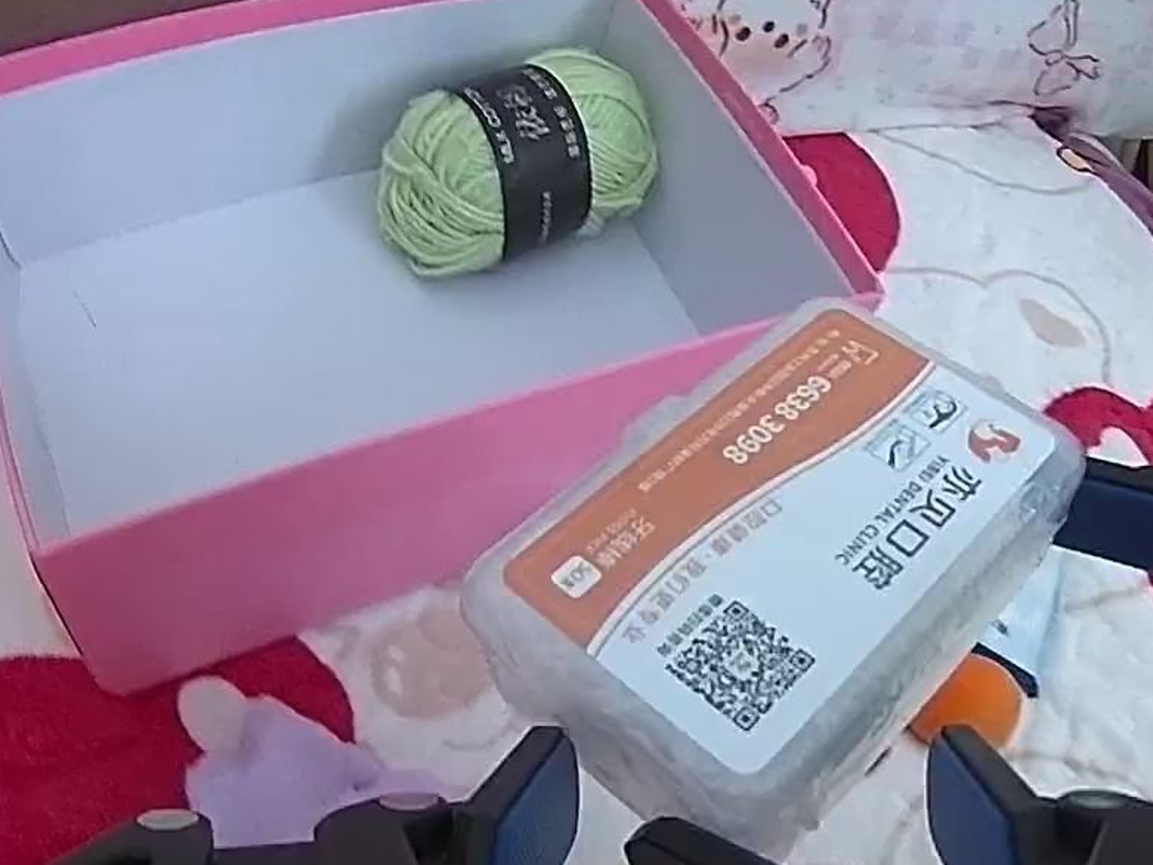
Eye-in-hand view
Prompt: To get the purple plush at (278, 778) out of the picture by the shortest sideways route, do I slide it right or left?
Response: left

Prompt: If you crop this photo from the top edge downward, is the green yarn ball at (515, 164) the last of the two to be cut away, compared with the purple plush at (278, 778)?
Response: no

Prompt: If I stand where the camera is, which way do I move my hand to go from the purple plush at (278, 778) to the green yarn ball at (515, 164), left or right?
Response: right

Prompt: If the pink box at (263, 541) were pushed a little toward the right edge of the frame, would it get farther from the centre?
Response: no

